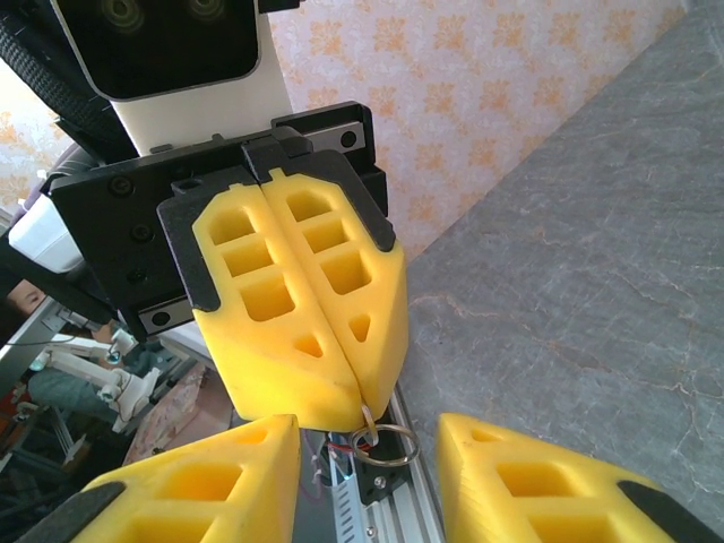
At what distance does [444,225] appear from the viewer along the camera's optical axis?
2.667 feet

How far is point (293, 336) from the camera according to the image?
3.63 inches

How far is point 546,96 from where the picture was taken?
28.98 inches

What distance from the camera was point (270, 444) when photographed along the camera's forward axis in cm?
7.7

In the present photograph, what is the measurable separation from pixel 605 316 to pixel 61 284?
52.7 cm

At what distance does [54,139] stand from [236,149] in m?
0.690

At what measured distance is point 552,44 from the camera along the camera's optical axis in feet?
2.297

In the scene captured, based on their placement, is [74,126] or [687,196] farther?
[687,196]

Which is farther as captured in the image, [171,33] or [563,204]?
[563,204]

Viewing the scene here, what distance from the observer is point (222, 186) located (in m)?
0.118

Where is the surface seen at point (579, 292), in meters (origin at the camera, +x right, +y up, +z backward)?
(0.232, -0.027, -0.478)

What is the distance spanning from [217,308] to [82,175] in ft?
0.204

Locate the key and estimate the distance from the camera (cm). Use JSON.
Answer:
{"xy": [367, 416], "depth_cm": 9.1}

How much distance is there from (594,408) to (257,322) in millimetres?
390

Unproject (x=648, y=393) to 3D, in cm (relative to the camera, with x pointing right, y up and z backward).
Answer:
(23.6, -10.5, -36.6)

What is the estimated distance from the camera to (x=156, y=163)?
0.400 feet

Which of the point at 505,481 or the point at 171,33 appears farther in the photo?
the point at 171,33

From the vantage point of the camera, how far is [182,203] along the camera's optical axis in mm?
111

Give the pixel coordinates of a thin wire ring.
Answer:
(414, 440)
